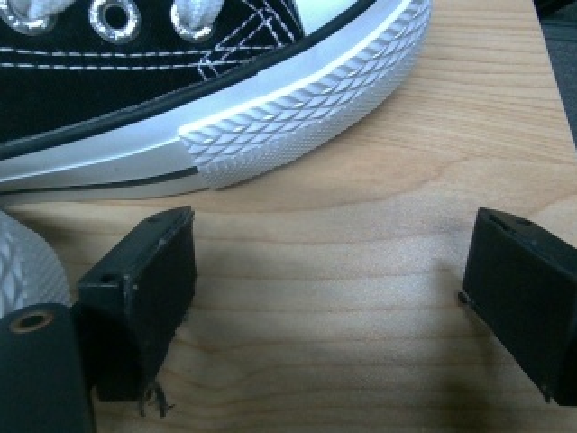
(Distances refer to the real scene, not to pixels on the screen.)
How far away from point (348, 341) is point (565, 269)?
0.171 feet

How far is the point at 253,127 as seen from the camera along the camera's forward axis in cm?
9.7

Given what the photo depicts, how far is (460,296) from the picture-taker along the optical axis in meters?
0.105

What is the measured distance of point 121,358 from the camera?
6.4 cm

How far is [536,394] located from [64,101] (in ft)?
0.425

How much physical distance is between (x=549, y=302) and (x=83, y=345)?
0.077 m

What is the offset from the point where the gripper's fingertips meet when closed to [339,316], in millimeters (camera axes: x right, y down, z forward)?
(4, 20, -10)

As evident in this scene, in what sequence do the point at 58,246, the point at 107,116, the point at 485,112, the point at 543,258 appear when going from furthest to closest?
the point at 485,112 > the point at 58,246 > the point at 107,116 > the point at 543,258

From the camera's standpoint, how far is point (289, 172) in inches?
4.84

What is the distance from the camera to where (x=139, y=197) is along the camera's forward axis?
0.117 metres

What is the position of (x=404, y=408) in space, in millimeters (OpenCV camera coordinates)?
(28, 46, 93)

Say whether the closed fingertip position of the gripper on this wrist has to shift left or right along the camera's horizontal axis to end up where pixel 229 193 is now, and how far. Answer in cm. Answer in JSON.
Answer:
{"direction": "left", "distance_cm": 2.7}

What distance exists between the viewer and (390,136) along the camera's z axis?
129 mm

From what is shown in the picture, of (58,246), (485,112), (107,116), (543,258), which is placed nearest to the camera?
(543,258)

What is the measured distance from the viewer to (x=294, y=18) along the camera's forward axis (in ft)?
0.307

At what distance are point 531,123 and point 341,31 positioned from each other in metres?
0.080

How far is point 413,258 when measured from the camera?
11.0 centimetres

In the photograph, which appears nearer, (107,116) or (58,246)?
(107,116)

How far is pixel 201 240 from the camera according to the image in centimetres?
11.3

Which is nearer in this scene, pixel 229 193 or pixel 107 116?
pixel 107 116

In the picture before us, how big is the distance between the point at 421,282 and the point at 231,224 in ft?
0.182

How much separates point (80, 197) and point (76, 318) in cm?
6.5

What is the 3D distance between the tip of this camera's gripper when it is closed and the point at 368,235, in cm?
1.3

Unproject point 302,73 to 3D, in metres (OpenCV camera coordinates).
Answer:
(0.003, -0.034, 0.094)

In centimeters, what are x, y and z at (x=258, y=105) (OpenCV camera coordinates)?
(-0.7, -2.6, 9.3)

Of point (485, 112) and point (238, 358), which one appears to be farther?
point (485, 112)

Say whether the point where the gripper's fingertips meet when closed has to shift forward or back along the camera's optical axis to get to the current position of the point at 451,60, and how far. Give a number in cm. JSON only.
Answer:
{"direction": "forward", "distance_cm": 3.4}
